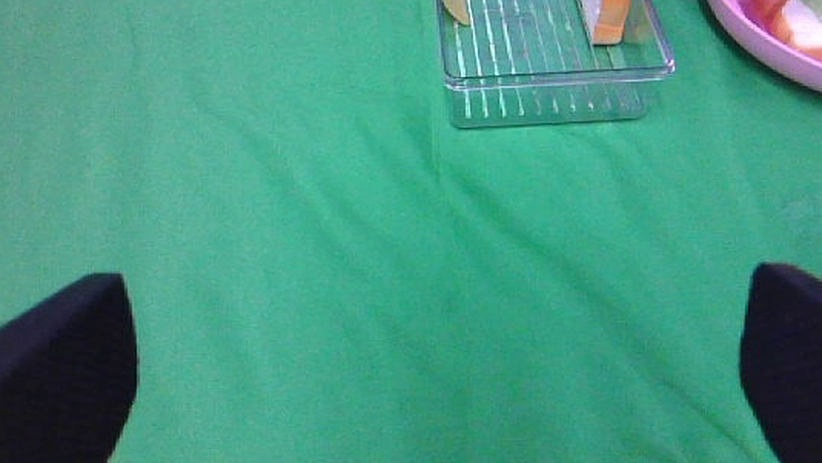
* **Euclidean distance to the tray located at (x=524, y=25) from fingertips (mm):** 414
